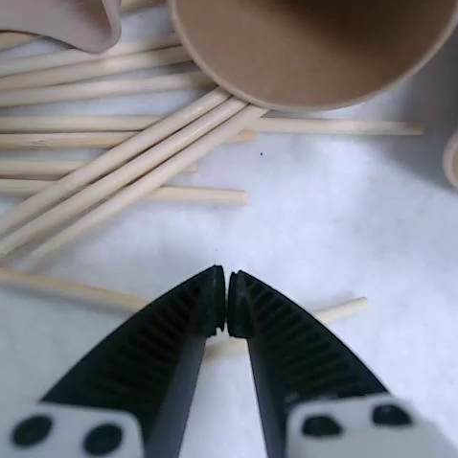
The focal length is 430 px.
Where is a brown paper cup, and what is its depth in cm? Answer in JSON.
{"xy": [284, 53], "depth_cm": 14.8}
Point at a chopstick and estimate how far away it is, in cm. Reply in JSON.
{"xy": [132, 147], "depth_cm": 14.9}
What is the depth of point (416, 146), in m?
0.160
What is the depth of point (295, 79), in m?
0.146
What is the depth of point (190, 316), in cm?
11.2
